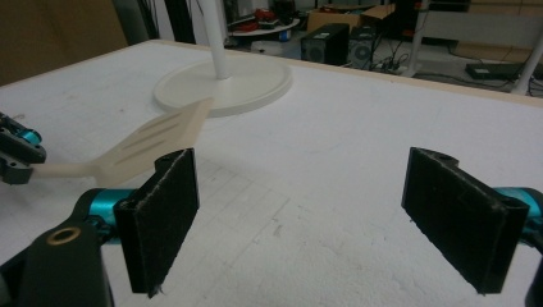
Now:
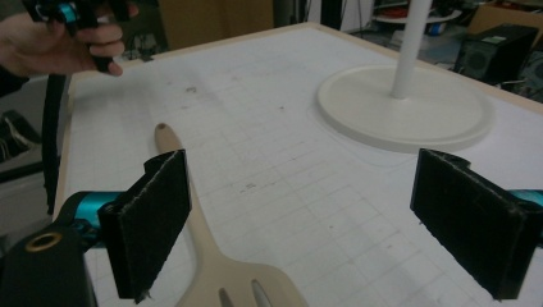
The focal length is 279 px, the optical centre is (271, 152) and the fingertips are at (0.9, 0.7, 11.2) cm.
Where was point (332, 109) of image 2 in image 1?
[167, 99]
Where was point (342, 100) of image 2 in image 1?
[176, 90]
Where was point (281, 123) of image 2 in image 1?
[121, 122]
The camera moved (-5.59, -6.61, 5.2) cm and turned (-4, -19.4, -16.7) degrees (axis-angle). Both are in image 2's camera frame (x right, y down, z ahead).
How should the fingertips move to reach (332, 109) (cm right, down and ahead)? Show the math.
In image 1: (167, 99)
Lens distortion: small
Corrected for the turn = (167, 99) rotated by (4, 19.4, 16.7) degrees = (285, 69)
Shift in x = 285 - 332 = -47 px
Pixels from centre = 285 - 271 = 14 px
Depth = (focal length * move right - pixels from centre * move ahead) / shift = (279 * (-5.59) - 14 * 5.2) / (-47) = (-1559.61 - 72.8) / (-47) = -1632.41 / (-47) = 34.7 cm
Right of the camera = (x - centre x) * depth / focal length = (332 - 271) * 34.7 / 279 = 7.6 cm
Down from the camera = (y - centre y) * depth / focal length = (109 - 152) * 34.7 / 279 = -5.3 cm
Offset = (right, down, depth) - fingertips = (7.6, -5.3, 34.7) - (0.9, 0.7, 11.2) = (6.7, -6.0, 23.5) cm
Between the fingers? no
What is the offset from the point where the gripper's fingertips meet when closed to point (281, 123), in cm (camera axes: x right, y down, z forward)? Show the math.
In image 1: (121, 122)
Lens distortion: small
Corrected for the turn = (121, 122) rotated by (4, 19.4, 16.7) degrees = (241, 81)
Shift in y = 81 - 123 = -42 px
Pixels from centre = 81 - 152 = -71 px
Depth = (focal length * move down - pixels from centre * move ahead) / shift = (279 * (-6.61) - (-71) * 5.2) / (-42) = (-1844.19 - (-369.2)) / (-42) = -1474.99 / (-42) = 35.1 cm
Right of the camera = (x - centre x) * depth / focal length = (281 - 271) * 35.1 / 279 = 1.3 cm
Down from the camera = (y - centre y) * depth / focal length = (123 - 152) * 35.1 / 279 = -3.6 cm
Offset = (right, down, depth) - fingertips = (1.3, -3.6, 35.1) - (0.9, 0.7, 11.2) = (0.4, -4.3, 23.9) cm
Between the fingers? no
